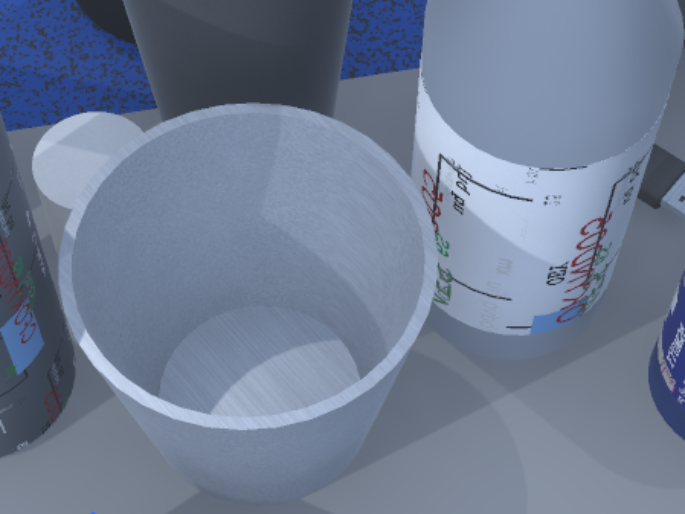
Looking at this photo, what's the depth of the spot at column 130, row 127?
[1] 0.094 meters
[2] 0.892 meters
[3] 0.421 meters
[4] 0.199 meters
3
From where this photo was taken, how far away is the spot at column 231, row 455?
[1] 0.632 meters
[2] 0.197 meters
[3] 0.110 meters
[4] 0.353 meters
4
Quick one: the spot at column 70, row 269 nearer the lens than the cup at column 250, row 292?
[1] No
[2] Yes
2
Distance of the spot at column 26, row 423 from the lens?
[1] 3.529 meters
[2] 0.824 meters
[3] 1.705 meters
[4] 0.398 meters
4
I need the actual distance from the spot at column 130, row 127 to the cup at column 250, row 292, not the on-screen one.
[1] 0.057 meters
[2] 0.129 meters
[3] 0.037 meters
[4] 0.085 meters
1
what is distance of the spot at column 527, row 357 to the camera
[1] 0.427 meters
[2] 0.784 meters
1
